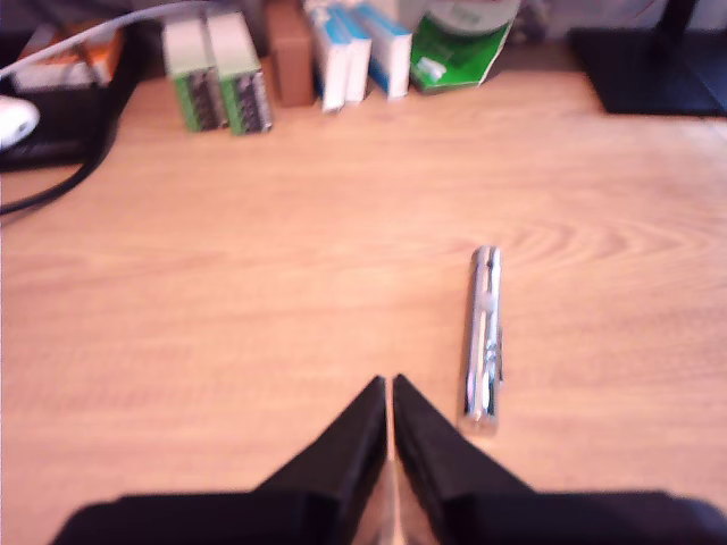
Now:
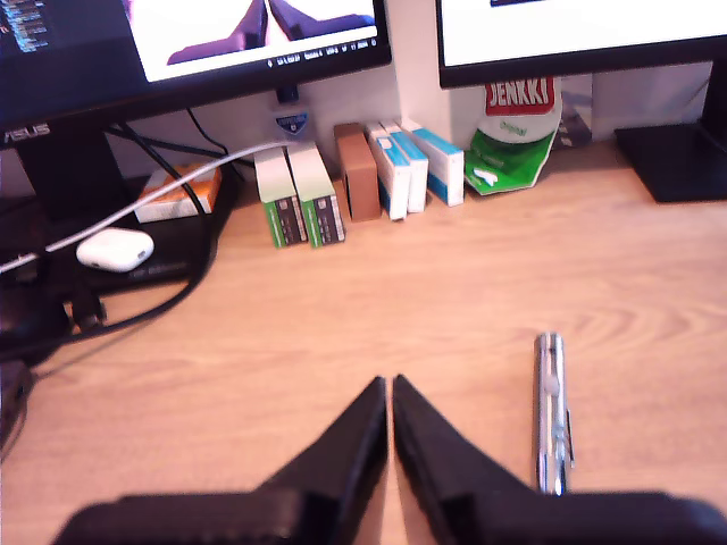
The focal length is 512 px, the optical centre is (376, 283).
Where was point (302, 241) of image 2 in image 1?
[221, 126]
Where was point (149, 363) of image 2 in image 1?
[33, 260]
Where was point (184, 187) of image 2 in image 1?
[77, 49]
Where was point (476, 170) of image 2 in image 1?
[423, 59]
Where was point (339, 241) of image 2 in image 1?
[264, 129]
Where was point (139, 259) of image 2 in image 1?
[19, 133]
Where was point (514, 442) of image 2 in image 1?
[442, 360]
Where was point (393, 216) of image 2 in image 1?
[328, 105]
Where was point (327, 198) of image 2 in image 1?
[251, 77]
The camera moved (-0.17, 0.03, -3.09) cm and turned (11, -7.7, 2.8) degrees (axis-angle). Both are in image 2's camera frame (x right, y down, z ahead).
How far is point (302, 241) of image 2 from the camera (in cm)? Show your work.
Same point in image 1: (221, 126)
Lens distortion: small
Corrected for the turn = (221, 126) rotated by (-11, 7.7, -2.8) degrees = (293, 237)
Disparity in x = 293 - 302 = -9 px, too small to triangulate
Estimated depth ≈ 47.2 cm
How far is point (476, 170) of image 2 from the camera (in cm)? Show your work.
Same point in image 1: (423, 59)
Lens distortion: small
Corrected for the turn = (423, 59) rotated by (-11, 7.7, -2.8) degrees = (480, 162)
Disparity in y = 162 - 170 = -8 px, too small to triangulate
Estimated depth ≈ 52.2 cm
